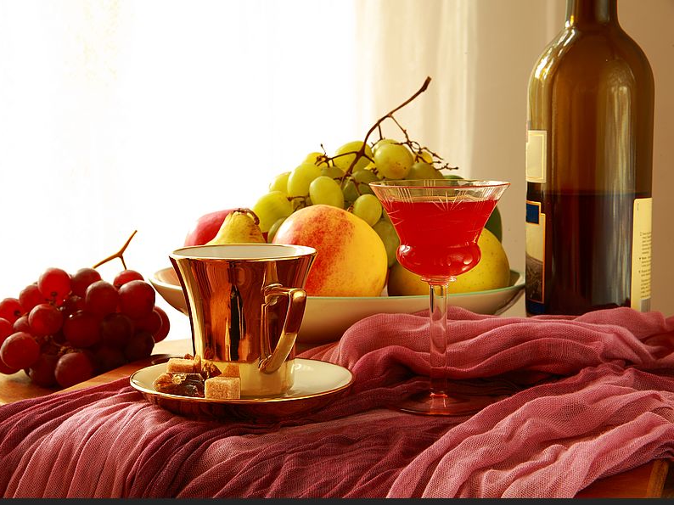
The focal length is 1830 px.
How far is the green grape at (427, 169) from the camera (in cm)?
140.9
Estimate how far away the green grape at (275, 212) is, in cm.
141.3
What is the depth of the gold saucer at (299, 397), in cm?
109.9
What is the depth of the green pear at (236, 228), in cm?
131.0
